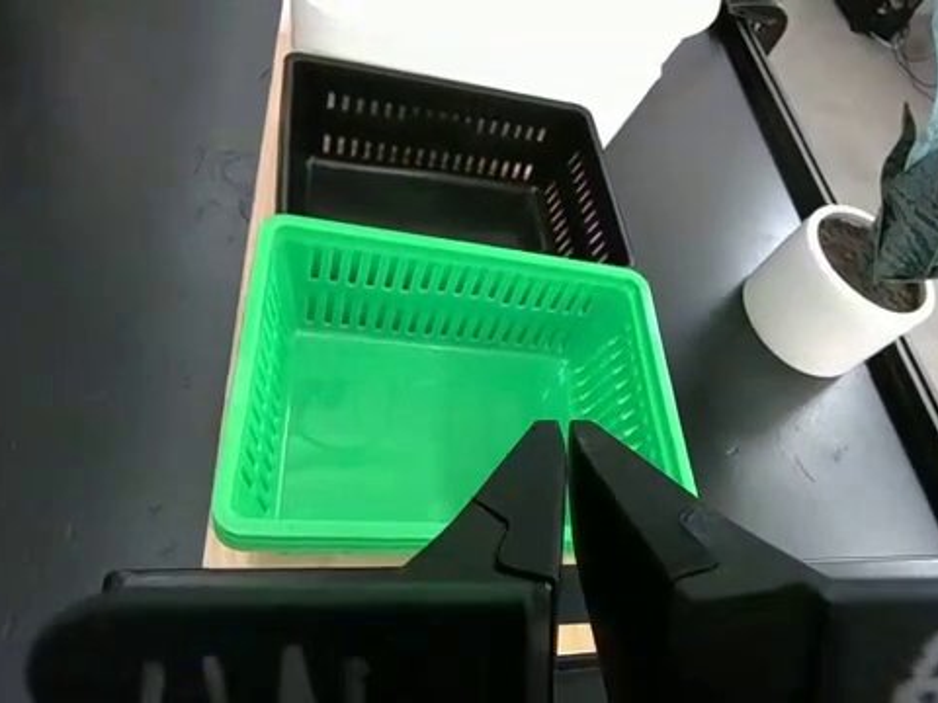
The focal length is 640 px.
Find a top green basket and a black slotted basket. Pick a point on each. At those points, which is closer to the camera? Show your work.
Top green basket: at (425, 340), depth ~ 28.7 cm
Black slotted basket: at (419, 155), depth ~ 34.2 cm
Compare the depths: 28.7 < 34.2
Closer: top green basket
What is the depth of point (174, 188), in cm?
35.6
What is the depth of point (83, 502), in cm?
26.1
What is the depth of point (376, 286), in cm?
25.5
